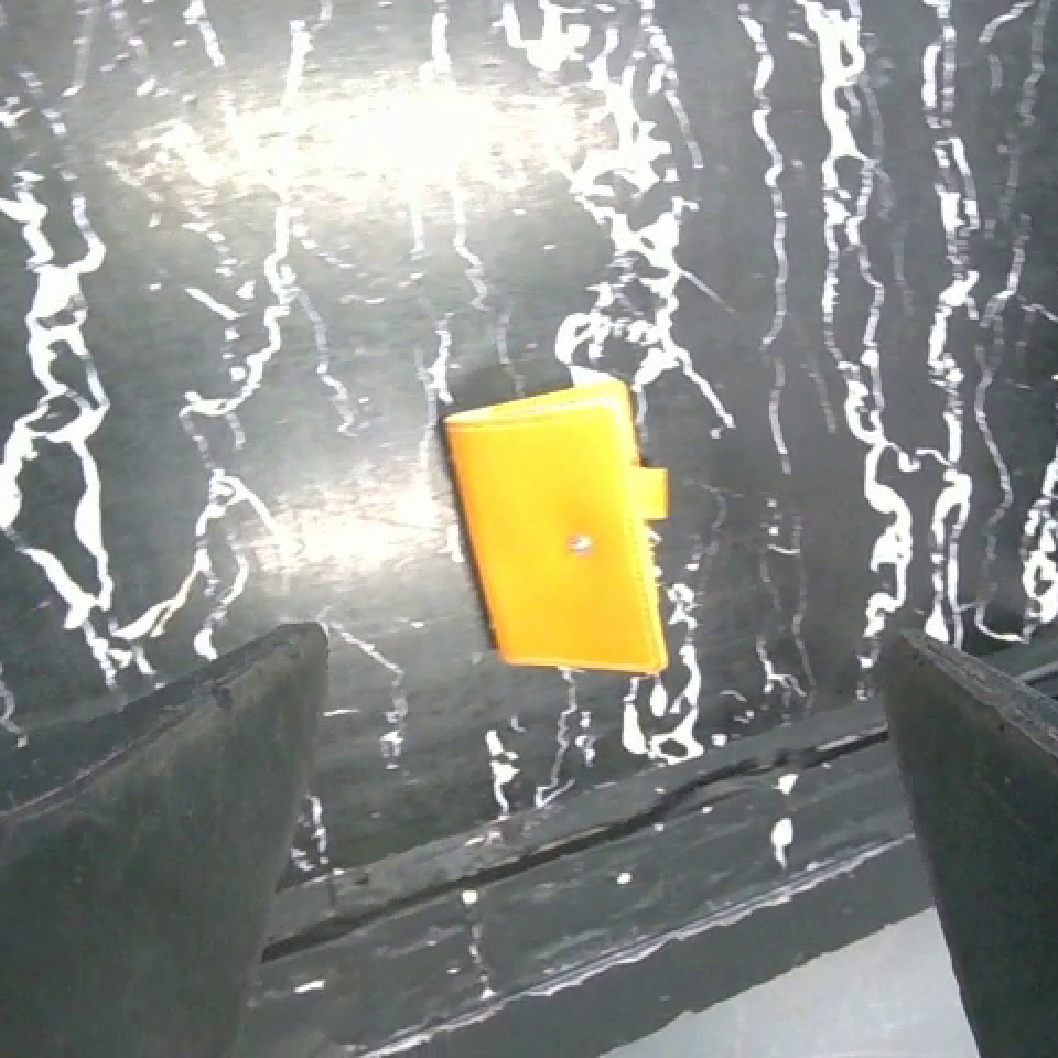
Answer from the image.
**Distance of the orange card holder from the lens?**
356 mm

**What would the orange card holder measure tip to tip?**
110 mm

